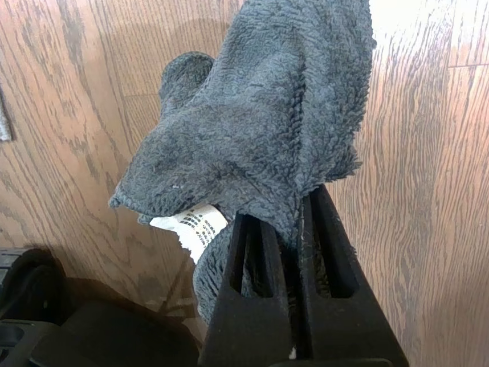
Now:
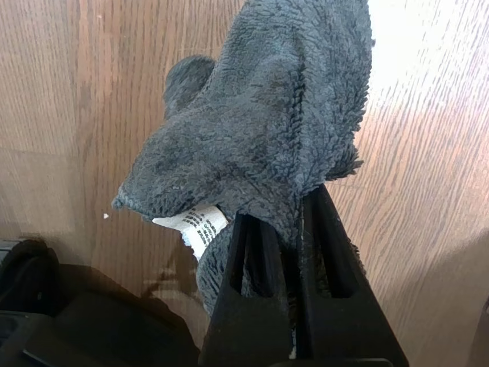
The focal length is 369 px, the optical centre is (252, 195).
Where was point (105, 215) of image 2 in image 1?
hidden
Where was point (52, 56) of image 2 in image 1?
out of view
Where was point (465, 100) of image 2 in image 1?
out of view
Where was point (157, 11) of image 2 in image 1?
out of view
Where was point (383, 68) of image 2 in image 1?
out of view
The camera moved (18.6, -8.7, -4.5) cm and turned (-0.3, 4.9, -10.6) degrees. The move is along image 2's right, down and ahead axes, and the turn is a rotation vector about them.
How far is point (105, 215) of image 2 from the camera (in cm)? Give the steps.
In image 1: hidden, so can't triangulate
Depth ≈ 47.5 cm
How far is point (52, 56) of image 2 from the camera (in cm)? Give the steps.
In image 1: out of view, so can't triangulate
Depth ≈ 39.8 cm
